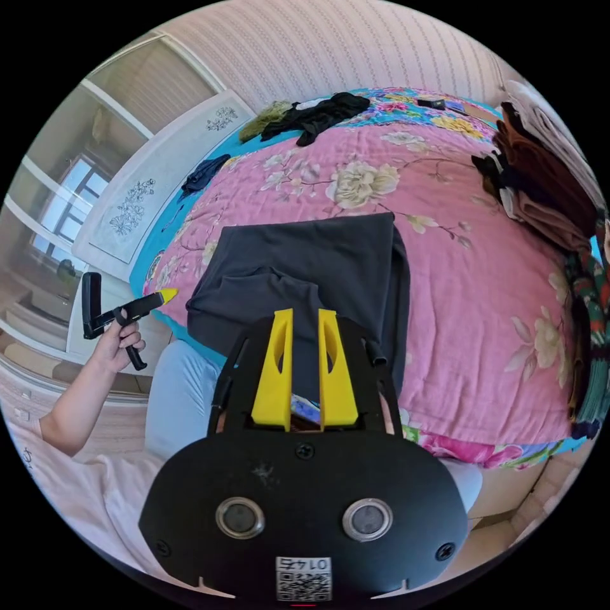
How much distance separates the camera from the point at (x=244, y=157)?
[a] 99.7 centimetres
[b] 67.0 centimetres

[b]

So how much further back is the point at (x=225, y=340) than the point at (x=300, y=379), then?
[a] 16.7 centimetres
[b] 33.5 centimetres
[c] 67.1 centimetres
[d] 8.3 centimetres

[d]

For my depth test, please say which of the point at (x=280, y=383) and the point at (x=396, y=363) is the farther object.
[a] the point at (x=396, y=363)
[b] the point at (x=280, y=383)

[a]

